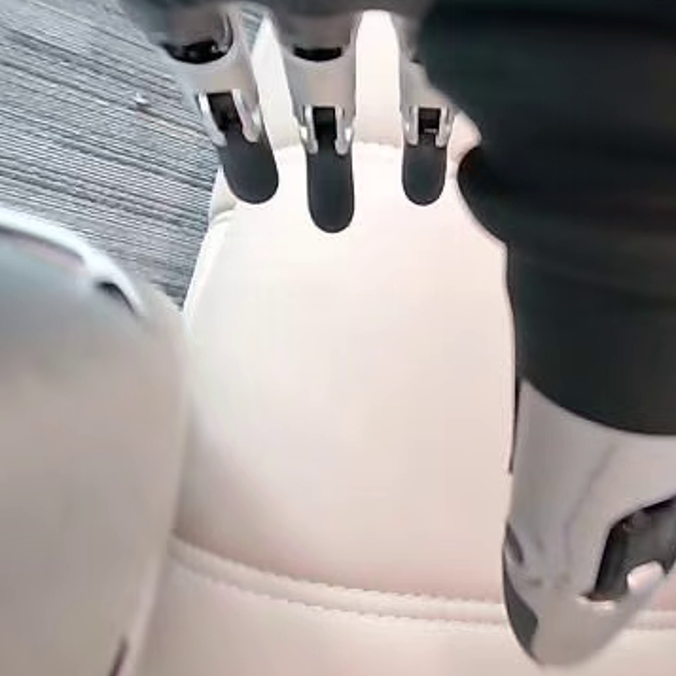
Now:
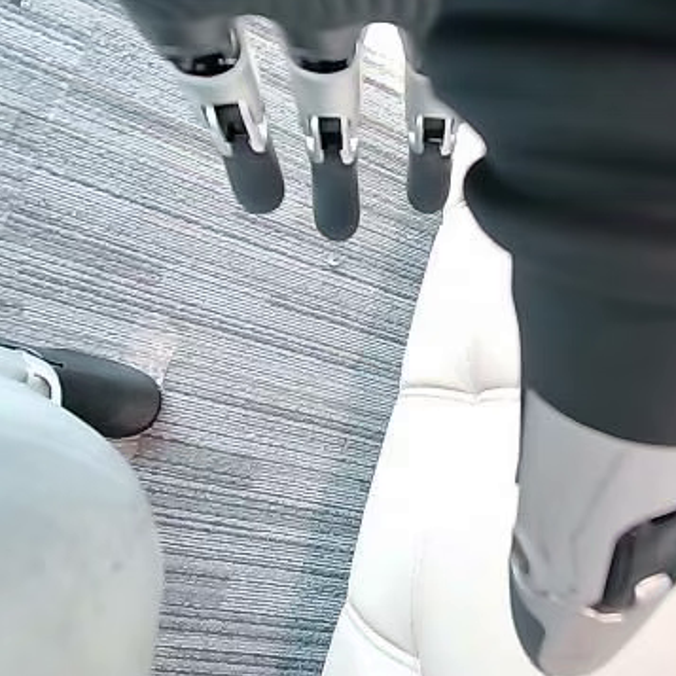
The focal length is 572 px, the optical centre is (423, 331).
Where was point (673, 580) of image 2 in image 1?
on the gripper
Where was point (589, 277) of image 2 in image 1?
on the gripper
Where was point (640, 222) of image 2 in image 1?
on the gripper
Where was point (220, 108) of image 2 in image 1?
on the gripper
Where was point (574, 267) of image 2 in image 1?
on the gripper
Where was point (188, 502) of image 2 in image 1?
out of view
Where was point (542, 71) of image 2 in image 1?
on the gripper
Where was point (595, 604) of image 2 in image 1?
on the gripper
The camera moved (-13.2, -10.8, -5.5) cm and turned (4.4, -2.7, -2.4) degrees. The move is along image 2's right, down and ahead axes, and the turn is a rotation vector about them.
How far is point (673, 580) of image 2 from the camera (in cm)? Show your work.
In image 1: it moves with the camera, so can't triangulate
Estimated depth ~ 8.3 cm
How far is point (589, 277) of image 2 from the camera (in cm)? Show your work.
In image 1: it moves with the camera, so can't triangulate
Estimated depth ~ 5.7 cm
